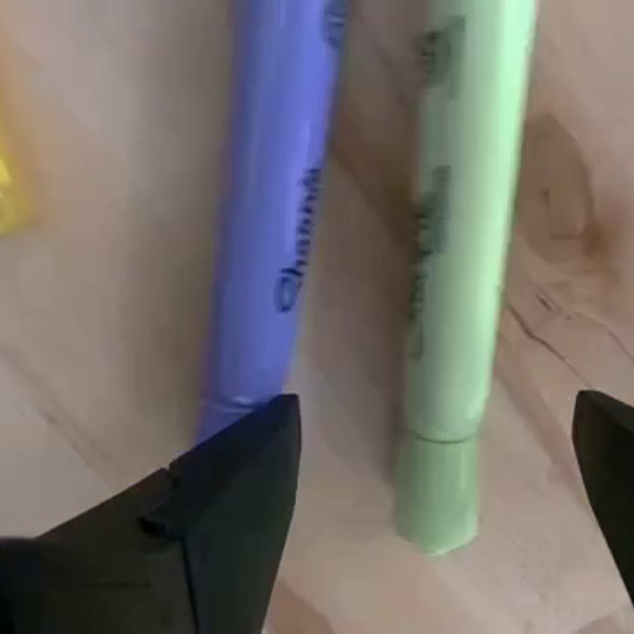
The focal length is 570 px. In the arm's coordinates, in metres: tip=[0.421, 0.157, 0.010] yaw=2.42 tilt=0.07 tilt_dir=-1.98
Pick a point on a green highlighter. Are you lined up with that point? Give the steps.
Green highlighter: pixel (476, 46)
Where the gripper would land: (445, 413)
Gap right in the picture: about 0.003 m
Gap up in the picture: about 0.064 m
Picture right, in the arm's axes = (cos(yaw), sin(yaw)) = (cos(2.42), sin(2.42)) = (-0.751, 0.661)
Picture up, in the arm's axes = (-sin(yaw), cos(yaw)) = (-0.661, -0.751)
Move = gap right * picture right + gap up * picture up = 0.003 * (-0.751, 0.661) + 0.064 * (-0.661, -0.751) = (-0.045, -0.046) m
New position = tip + move = (0.421, 0.157) + (-0.045, -0.046) = (0.376, 0.111) m
Distance to move = sqrt((-0.045)^2 + (-0.046)^2) = 0.064 m
Lined up (within 0.02 m)? 0.064 >= 0.02, so no
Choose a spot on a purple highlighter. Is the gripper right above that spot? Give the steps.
Purple highlighter: pixel (293, 29)
Where the gripper would land: (445, 413)
Gap right in the picture: about -0.026 m
Gap up in the picture: about 0.065 m
Picture right, in the arm's axes = (cos(yaw), sin(yaw)) = (cos(2.42), sin(2.42)) = (-0.751, 0.661)
Picture up, in the arm's axes = (-sin(yaw), cos(yaw)) = (-0.661, -0.751)
Move = gap right * picture right + gap up * picture up = -0.026 * (-0.751, 0.661) + 0.065 * (-0.661, -0.751) = (-0.023, -0.066) m
New position = tip + move = (0.421, 0.157) + (-0.023, -0.066) = (0.398, 0.091) m
Distance to move = sqrt((-0.023)^2 + (-0.066)^2) = 0.070 m
Lined up (within 0.02 m)? 0.070 >= 0.02, so no
